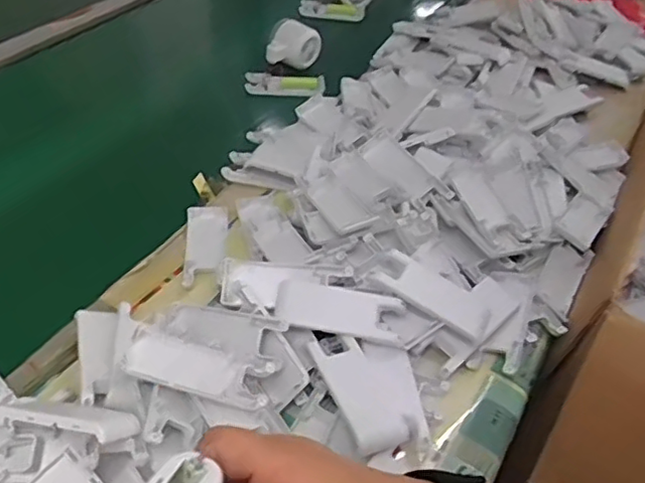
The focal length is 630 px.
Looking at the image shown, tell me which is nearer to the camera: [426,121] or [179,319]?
[179,319]

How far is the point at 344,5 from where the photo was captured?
40.49 inches

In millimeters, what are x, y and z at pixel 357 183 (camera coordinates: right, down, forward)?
(34, -57, 621)

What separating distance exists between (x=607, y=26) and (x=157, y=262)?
0.79 metres

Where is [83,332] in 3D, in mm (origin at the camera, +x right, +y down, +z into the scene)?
(-183, 70, 483)

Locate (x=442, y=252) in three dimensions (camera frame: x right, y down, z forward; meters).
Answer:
(0.113, 0.010, 0.593)

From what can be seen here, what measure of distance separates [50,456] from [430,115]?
0.51 metres

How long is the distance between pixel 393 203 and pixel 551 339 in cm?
18.7

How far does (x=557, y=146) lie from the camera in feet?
2.24

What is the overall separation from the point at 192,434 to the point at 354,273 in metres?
0.19

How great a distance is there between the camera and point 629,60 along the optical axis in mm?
899

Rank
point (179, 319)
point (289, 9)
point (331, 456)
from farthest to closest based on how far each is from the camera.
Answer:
1. point (289, 9)
2. point (179, 319)
3. point (331, 456)

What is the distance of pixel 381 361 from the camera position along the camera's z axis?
19.32 inches

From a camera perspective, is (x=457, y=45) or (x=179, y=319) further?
(x=457, y=45)

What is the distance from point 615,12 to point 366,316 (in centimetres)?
80.5

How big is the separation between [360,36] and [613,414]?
0.65 m

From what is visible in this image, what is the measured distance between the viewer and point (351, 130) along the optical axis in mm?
702

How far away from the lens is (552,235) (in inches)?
23.38

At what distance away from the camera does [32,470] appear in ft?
1.36

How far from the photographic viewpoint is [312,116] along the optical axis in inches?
28.30

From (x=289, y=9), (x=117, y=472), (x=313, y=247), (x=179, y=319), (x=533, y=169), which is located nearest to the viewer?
(x=117, y=472)

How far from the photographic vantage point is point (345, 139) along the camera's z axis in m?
0.69

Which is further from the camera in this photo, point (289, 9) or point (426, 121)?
point (289, 9)
